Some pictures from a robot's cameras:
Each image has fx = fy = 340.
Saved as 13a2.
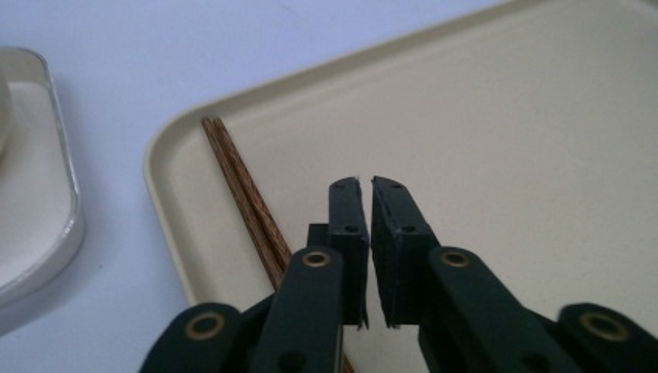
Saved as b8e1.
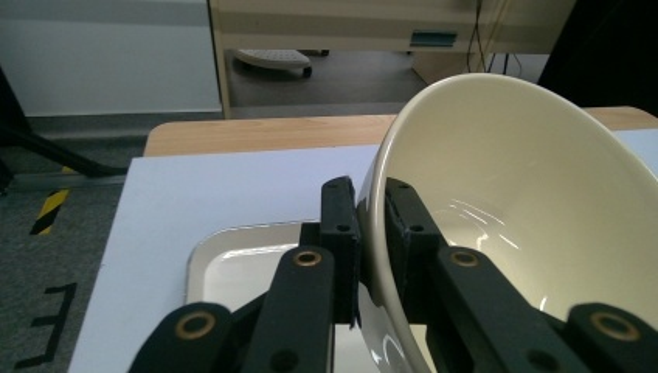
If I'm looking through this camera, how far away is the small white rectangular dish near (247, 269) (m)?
0.248
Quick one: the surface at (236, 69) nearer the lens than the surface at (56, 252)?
no
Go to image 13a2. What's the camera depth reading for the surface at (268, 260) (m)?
0.129
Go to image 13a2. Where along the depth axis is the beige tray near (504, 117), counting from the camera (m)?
0.186
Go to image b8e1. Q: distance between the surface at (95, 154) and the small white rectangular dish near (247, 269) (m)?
1.331
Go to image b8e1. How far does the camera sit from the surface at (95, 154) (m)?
1.272
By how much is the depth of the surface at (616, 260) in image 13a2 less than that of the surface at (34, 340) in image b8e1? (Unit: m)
0.642
